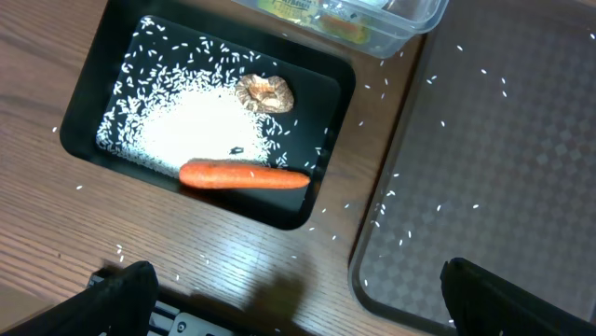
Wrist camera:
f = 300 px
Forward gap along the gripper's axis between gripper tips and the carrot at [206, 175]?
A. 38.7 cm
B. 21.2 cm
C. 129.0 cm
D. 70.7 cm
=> B. 21.2 cm
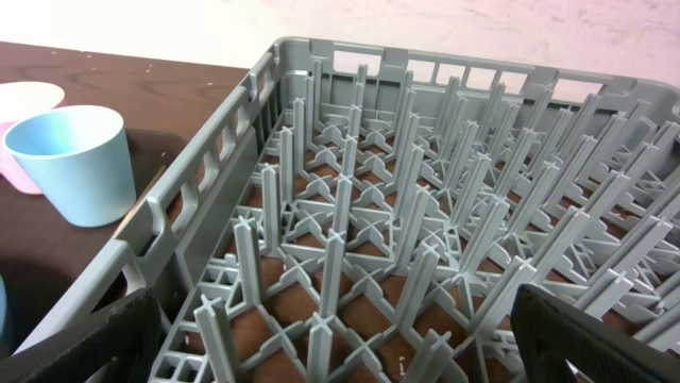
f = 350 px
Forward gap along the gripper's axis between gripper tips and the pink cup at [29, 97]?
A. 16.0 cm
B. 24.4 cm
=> B. 24.4 cm
